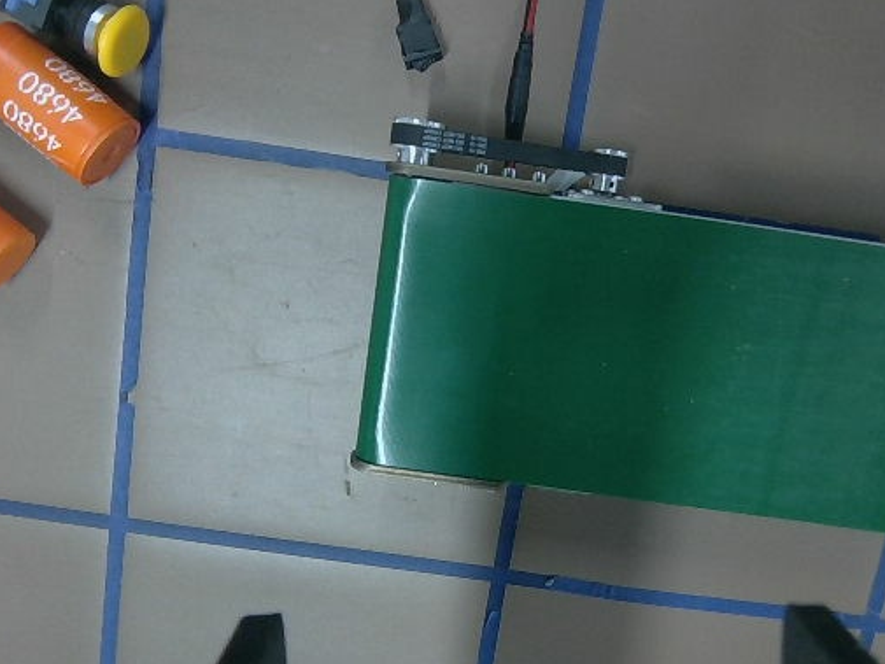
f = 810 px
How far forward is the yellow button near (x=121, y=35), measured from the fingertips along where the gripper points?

282mm in the pointing direction.

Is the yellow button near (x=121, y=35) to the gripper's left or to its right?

Left, as far as I can tell.

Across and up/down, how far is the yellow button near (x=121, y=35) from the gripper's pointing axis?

Go 192mm to the left and 182mm up.

